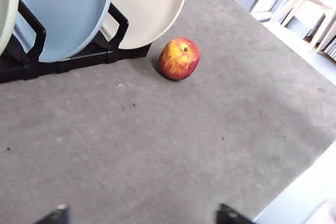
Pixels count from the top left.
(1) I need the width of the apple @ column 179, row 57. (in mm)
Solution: 68 mm.
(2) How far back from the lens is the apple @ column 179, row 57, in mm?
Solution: 591 mm.
